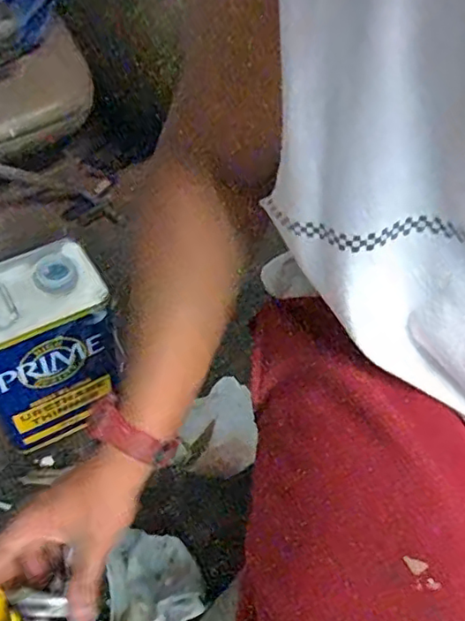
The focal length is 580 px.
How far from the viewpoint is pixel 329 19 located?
0.759 feet

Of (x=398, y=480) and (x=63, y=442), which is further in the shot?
(x=63, y=442)

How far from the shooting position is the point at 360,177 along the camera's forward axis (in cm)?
27.5

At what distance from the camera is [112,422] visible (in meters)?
0.445

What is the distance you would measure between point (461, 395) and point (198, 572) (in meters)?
0.455

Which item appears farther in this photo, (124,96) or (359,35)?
(124,96)

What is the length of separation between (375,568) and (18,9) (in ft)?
2.897

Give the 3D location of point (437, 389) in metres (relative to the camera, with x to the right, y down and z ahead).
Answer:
(0.118, 0.048, 0.349)

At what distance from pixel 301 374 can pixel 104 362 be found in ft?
1.108

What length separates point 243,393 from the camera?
87.1 cm

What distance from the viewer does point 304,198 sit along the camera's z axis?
297 mm

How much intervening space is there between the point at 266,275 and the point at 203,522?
0.369 meters

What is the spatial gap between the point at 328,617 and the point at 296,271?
0.885 ft

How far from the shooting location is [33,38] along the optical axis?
903mm

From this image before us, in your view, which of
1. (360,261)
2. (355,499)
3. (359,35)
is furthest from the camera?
(355,499)

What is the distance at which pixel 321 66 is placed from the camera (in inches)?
9.62

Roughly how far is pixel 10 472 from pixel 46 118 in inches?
21.03

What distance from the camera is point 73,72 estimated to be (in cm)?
98.2

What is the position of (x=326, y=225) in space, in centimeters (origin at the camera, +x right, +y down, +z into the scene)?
(4.5, -3.8, 30.1)

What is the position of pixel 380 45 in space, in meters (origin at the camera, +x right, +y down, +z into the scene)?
(0.051, -0.091, 0.233)

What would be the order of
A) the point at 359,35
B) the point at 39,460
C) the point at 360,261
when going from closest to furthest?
1. the point at 359,35
2. the point at 360,261
3. the point at 39,460

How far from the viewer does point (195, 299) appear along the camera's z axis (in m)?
0.441
